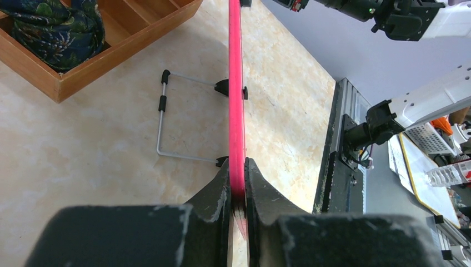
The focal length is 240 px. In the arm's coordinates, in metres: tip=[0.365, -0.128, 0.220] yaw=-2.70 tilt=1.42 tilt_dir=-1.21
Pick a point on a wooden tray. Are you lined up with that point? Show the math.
Wooden tray: pixel (138, 19)
Where the gripper would land if lowered vertically: (157, 220)
Error right in the picture: about -0.093 m
Error up in the picture: about 0.286 m
Picture right, in the arm's axes = (cos(yaw), sin(yaw)) = (cos(-2.70), sin(-2.70)) = (-0.904, -0.427)
Picture up, in the arm's axes = (-sin(yaw), cos(yaw)) = (0.427, -0.904)
Move = error right * picture right + error up * picture up = -0.093 * (-0.904, -0.427) + 0.286 * (0.427, -0.904) = (0.206, -0.219) m
Goal = tip + move = (0.365, -0.128) + (0.206, -0.219) = (0.571, -0.347) m
Distance to move = sqrt(0.206^2 + (-0.219)^2) = 0.301 m
Lined up (within 0.02 m)? 0.301 >= 0.02, so no
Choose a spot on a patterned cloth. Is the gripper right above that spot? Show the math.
Patterned cloth: pixel (59, 30)
Where the gripper would land if lowered vertically: (157, 220)
Error right in the picture: about -0.159 m
Error up in the picture: about 0.176 m
Picture right, in the arm's axes = (cos(yaw), sin(yaw)) = (cos(-2.70), sin(-2.70)) = (-0.904, -0.427)
Picture up, in the arm's axes = (-sin(yaw), cos(yaw)) = (0.427, -0.904)
Move = error right * picture right + error up * picture up = -0.159 * (-0.904, -0.427) + 0.176 * (0.427, -0.904) = (0.219, -0.091) m
Goal = tip + move = (0.365, -0.128) + (0.219, -0.091) = (0.584, -0.219) m
Distance to move = sqrt(0.219^2 + (-0.091)^2) = 0.237 m
Lined up (within 0.02 m)? 0.237 >= 0.02, so no
